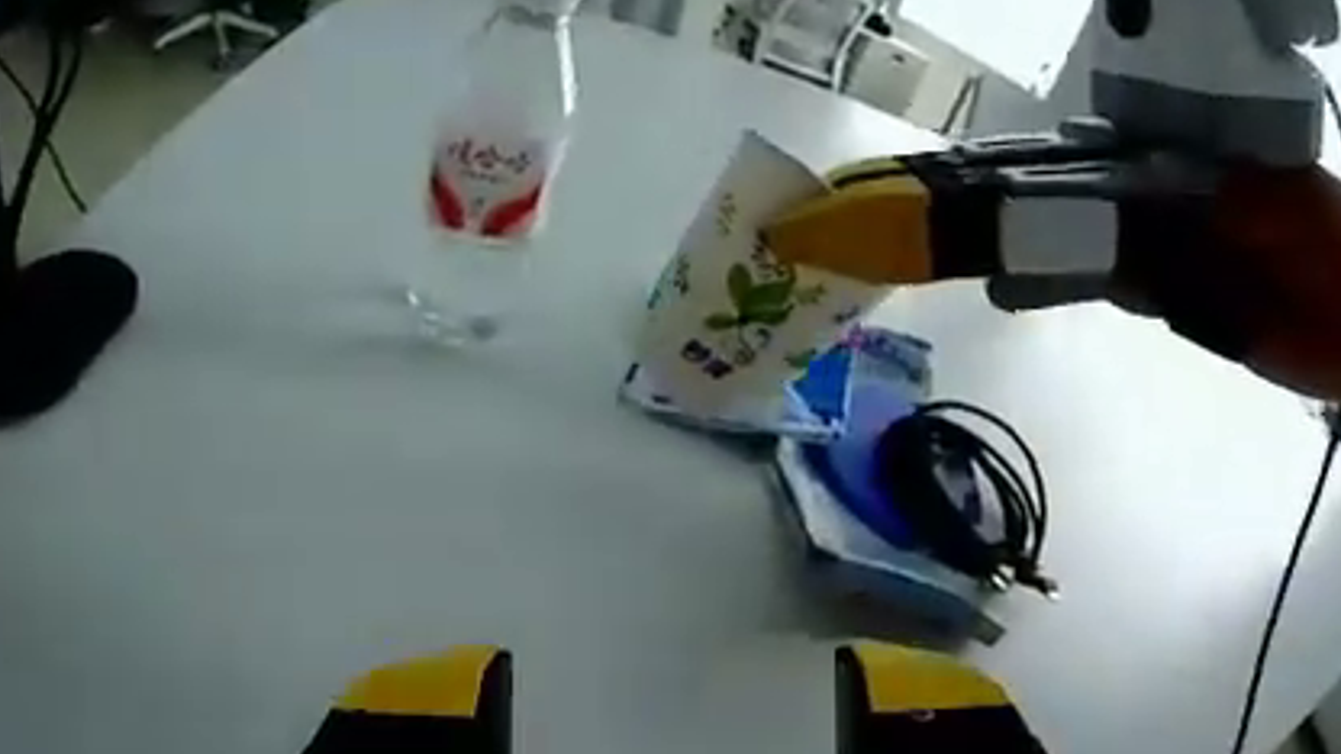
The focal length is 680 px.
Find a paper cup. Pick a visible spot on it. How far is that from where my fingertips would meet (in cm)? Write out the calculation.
Where the fingertips would meet: at (661, 619), depth ≈ 12.4 cm
Paper cup: at (736, 320), depth ≈ 20.3 cm
Ahead = object depth - fingertip depth = 20.3 - 12.4 = 7.9 cm
Right of the fingertips ≈ 2.1 cm
Down from the fingertips ≈ -6.1 cm
Total distance = √(ahead² + right² + down²) = √(7.9² + 2.1² + (-6.1)²) = 10.2 cm
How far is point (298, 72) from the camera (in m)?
0.486
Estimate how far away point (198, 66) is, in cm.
203.9
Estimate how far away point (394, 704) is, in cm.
8.4
